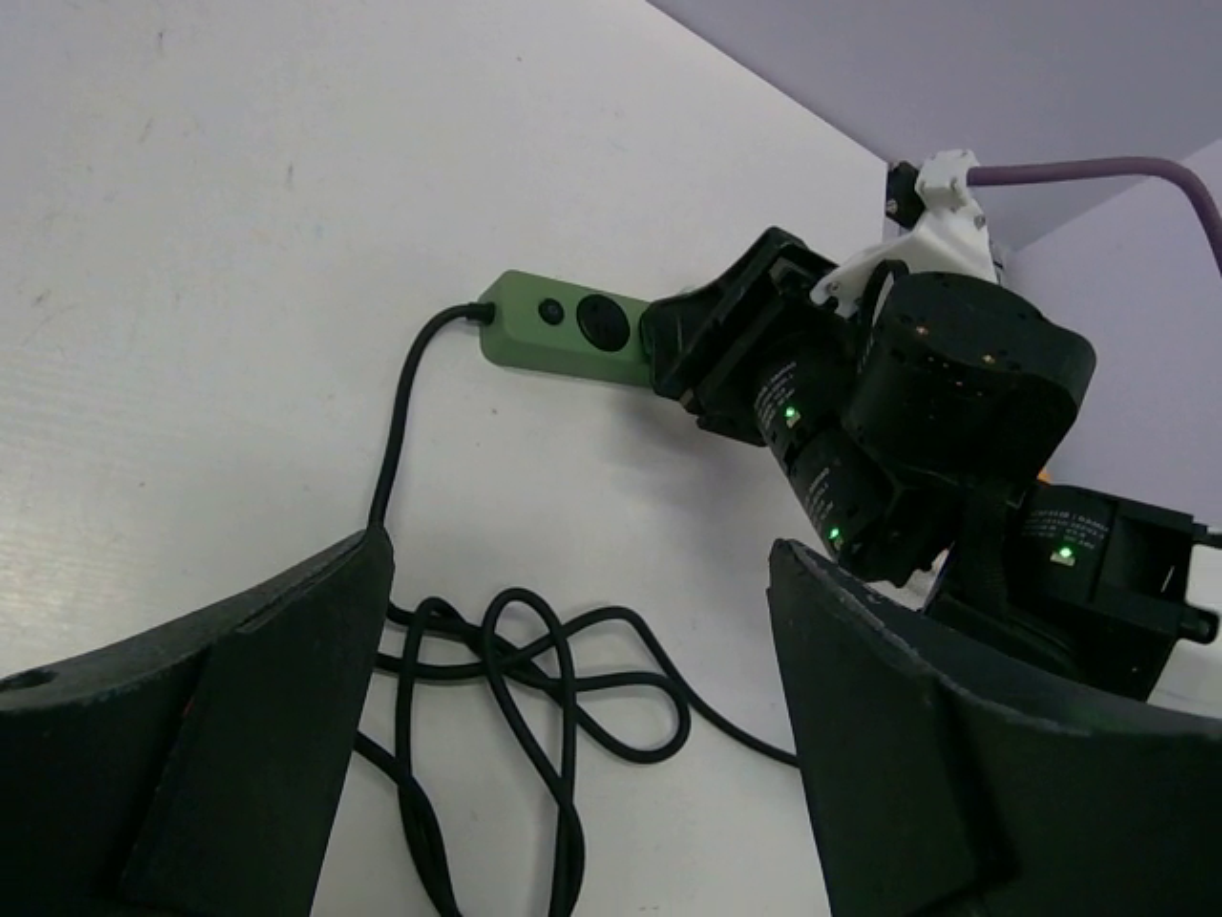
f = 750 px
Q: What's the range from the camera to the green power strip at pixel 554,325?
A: Around 41.7 cm
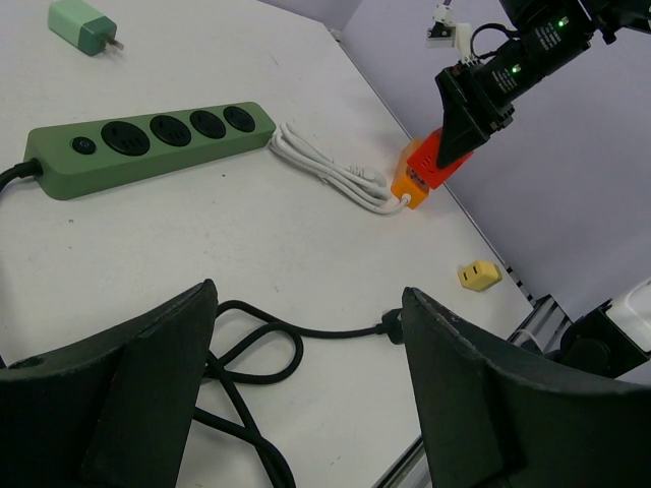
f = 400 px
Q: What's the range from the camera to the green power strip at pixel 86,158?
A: Around 29.2 cm
